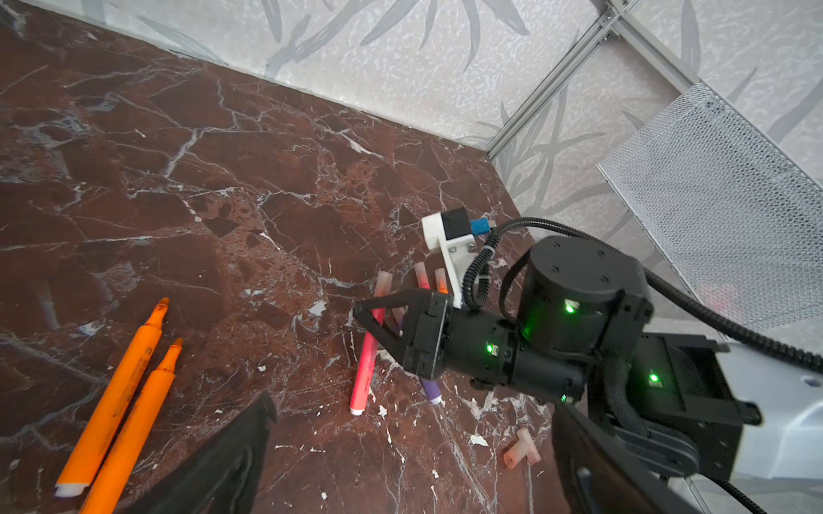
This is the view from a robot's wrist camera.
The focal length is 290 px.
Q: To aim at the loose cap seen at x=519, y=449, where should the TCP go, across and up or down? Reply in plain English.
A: Needs 0.140 m to the right and 0.280 m down to point at the loose cap seen at x=519, y=449.
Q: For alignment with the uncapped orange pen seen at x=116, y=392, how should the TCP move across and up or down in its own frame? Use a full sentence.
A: Move the gripper 0.201 m to the left and 0.080 m down.
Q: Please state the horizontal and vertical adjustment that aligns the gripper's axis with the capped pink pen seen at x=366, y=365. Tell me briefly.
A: It's 0.043 m to the left and 0.144 m down.
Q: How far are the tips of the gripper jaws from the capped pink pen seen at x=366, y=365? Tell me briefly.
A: About 0.221 m.
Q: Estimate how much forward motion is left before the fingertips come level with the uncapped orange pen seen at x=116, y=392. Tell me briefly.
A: Around 0.079 m forward.
